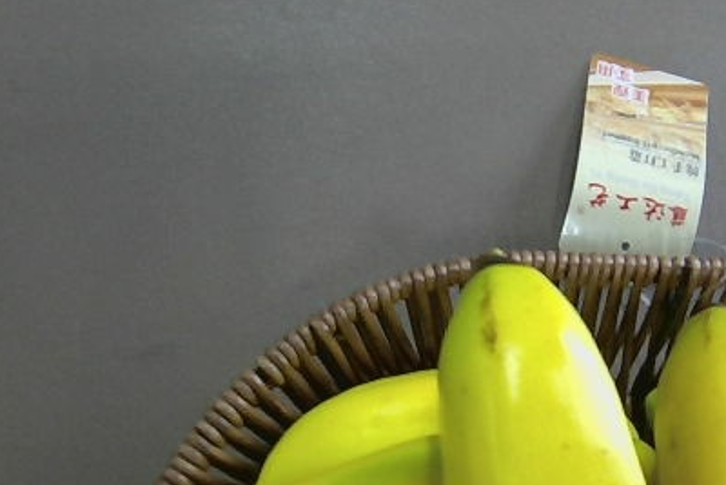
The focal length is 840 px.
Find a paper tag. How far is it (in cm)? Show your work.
Position in the image: (636, 197)
Opposite edges: (579, 151), (704, 173)
Size in pixels = √((704 - 579)² + (173 - 151)²) = 127 px
Real size ≈ 4.2 cm
Distance = focal length · real size / size in pixels = 840 · 4.2 / 127 = 27.8 cm
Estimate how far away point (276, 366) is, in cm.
20.8
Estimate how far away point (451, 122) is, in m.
0.27
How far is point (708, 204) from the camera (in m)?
0.28
